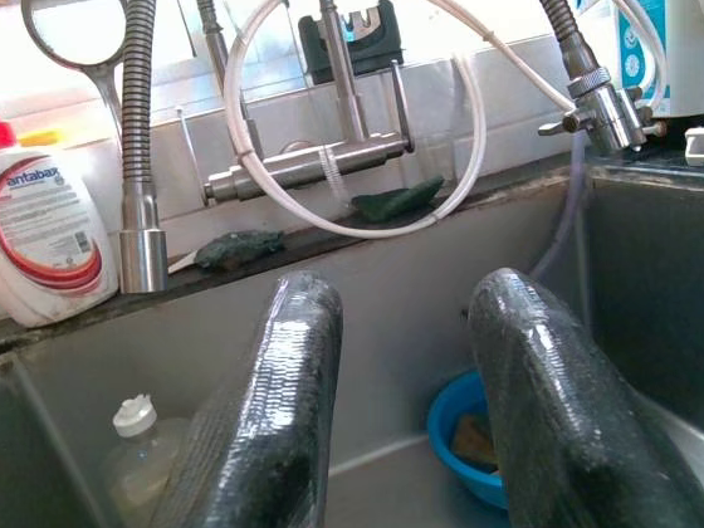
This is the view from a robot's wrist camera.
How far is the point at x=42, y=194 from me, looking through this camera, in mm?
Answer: About 382 millimeters
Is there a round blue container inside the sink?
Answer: Yes, a round blue container is sitting in the sink.
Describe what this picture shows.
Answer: Two shiny dark gripper fingers reach over a metal sink holding a clear bottle with a white cap and a blue tub, with taps, hoses, green scouring pads and cleaning bottles along the back edge.
